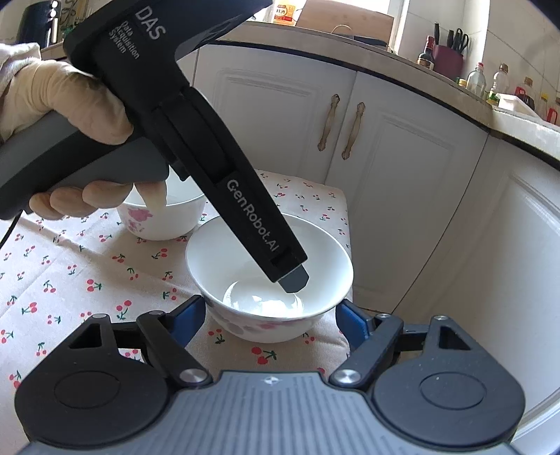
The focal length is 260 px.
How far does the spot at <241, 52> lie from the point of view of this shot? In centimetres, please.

48.1

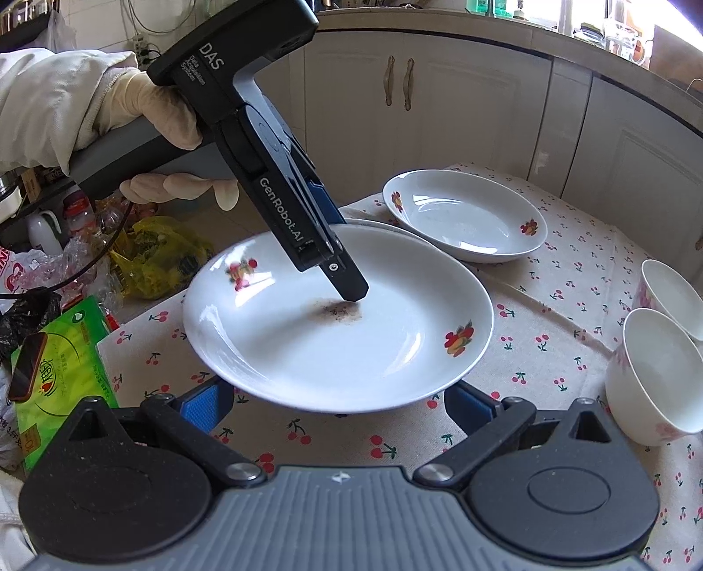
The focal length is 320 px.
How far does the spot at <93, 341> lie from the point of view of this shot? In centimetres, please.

47.9

